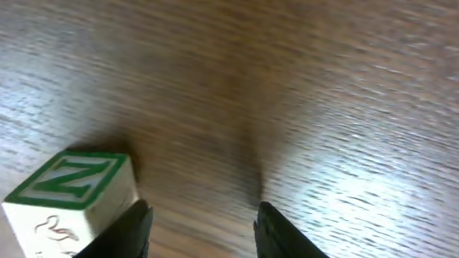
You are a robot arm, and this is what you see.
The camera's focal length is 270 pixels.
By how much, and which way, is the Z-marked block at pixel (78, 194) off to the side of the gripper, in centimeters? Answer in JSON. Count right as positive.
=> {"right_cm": -4}
